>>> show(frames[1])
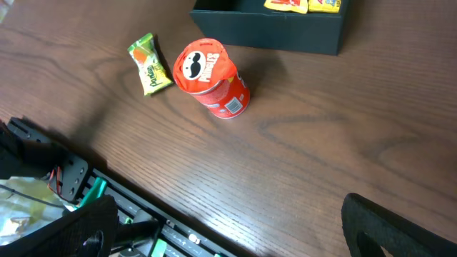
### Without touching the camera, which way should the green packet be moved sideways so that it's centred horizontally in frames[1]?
right

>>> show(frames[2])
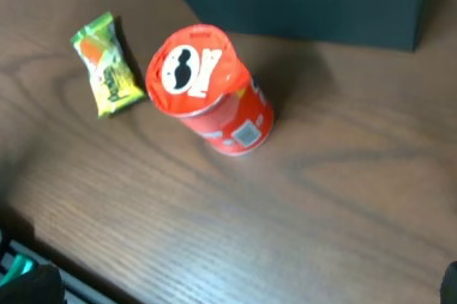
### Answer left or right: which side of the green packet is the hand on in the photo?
right

